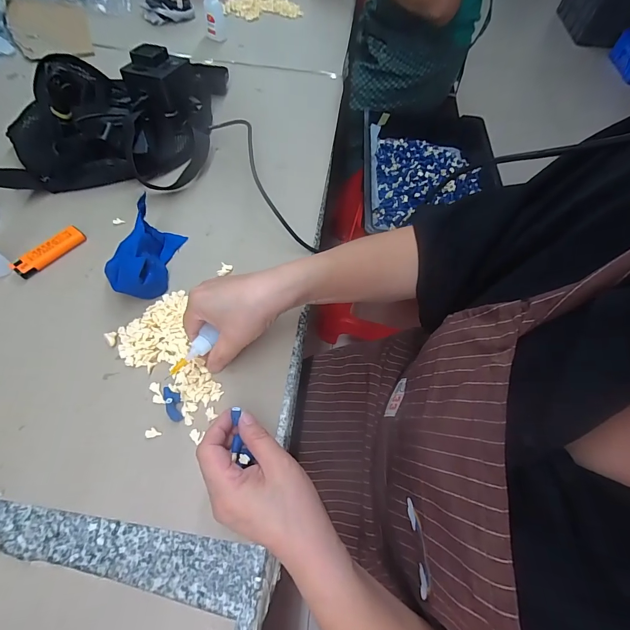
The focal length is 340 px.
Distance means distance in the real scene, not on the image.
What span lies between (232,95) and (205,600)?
2.301 feet

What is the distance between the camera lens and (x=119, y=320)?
36.8cm

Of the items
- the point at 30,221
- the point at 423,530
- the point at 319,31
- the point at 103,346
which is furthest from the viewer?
the point at 319,31

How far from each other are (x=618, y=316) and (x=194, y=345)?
0.300 meters

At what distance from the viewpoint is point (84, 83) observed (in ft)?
1.708

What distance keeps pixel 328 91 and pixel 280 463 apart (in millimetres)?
660

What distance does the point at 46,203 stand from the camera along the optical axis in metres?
0.447

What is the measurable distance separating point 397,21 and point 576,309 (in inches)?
40.01

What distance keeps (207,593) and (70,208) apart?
46.2 cm

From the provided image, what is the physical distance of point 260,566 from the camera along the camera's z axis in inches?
10.50

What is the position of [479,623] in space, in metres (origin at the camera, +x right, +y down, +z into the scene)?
(0.093, 0.174, 0.191)

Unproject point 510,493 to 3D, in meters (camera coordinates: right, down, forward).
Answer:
(0.108, 0.099, 0.187)

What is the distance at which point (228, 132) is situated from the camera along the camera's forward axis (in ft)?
1.637

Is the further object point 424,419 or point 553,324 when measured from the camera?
point 424,419

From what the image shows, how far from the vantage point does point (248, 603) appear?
0.255 metres

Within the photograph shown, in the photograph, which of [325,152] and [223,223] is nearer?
[223,223]

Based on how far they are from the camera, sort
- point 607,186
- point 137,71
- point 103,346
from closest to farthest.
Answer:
point 607,186 → point 103,346 → point 137,71

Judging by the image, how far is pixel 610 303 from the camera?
17.3 cm

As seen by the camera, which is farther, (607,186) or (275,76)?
(275,76)

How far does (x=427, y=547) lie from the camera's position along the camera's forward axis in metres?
0.241

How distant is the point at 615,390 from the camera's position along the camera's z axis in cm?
16.2

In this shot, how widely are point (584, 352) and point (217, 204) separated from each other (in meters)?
0.431

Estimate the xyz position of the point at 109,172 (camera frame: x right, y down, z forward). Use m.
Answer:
(-0.274, -0.189, 0.451)
